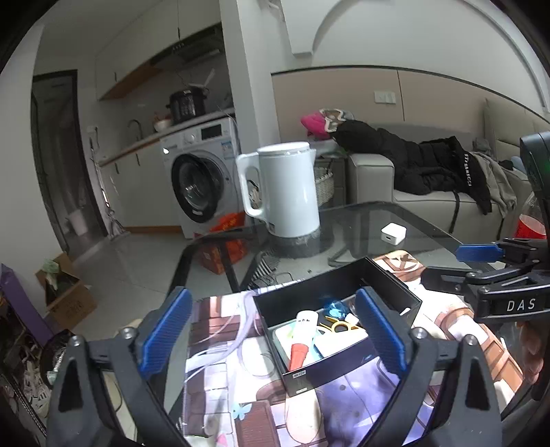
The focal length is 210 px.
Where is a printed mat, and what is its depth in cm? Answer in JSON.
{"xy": [223, 347], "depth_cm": 25.9}
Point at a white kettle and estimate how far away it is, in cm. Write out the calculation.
Pixel: (287, 193)
Endpoints: (241, 194), (316, 188)
Size in the image = √((316 − 241)² + (194 − 188)²) = 75 px
Physical size ≈ 19.0 cm
Depth = focal length × physical size / size in the image = 210 × 19.0 / 75 = 53.2 cm
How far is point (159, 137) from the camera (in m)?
1.332
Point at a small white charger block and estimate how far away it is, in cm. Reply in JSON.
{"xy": [394, 234], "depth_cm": 42.2}
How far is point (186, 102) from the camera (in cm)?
120.4
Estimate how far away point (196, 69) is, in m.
1.468
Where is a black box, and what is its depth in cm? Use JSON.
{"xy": [388, 287], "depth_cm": 24.6}
